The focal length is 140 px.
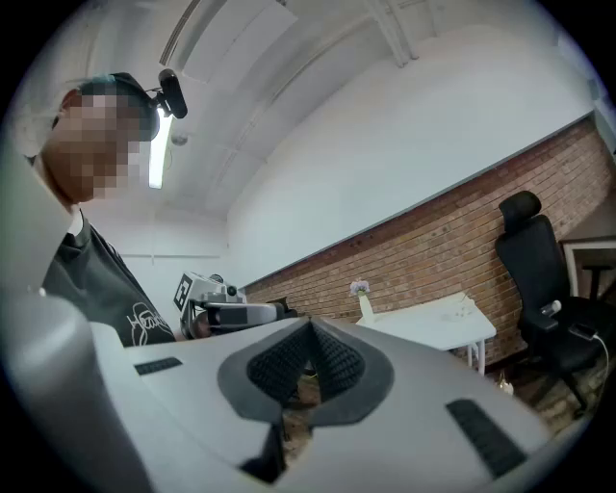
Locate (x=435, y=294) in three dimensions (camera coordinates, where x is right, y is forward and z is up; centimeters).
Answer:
(90.1, 82.1, -34.9)

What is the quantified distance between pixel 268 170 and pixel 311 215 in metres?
1.234

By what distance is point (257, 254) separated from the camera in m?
2.091

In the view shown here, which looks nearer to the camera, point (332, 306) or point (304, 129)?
point (332, 306)

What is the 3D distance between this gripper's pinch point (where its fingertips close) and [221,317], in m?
0.116

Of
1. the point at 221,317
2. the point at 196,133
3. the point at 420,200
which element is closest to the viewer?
the point at 221,317

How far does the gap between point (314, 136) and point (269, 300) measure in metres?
2.304

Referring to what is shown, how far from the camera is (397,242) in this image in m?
1.039

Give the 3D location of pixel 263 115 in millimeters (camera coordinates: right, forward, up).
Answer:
(-606, 1479, 1708)

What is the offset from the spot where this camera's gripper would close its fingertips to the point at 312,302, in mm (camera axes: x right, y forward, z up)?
(38, 1449, -587)

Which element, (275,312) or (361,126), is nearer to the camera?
(275,312)

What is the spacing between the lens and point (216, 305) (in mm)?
161

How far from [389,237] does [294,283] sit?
120.0 centimetres

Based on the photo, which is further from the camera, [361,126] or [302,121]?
[302,121]

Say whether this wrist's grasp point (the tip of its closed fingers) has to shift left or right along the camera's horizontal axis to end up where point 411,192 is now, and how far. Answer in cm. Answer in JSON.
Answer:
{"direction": "right", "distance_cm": 71.2}

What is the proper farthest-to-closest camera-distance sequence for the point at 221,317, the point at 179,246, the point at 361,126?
the point at 179,246, the point at 361,126, the point at 221,317

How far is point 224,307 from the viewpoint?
0.155m

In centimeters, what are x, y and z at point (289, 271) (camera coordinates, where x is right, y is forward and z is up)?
(-26.0, 182.8, -32.8)

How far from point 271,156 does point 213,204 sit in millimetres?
1705

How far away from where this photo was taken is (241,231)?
2.522 m

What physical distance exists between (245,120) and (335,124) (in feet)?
3.927

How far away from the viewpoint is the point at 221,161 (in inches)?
76.18

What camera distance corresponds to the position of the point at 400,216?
102.3 cm

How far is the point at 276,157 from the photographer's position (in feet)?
6.337

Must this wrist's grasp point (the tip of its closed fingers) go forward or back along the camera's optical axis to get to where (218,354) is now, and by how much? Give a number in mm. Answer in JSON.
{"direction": "back", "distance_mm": 63}

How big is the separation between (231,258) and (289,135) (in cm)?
247.9

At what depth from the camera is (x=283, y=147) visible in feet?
6.029
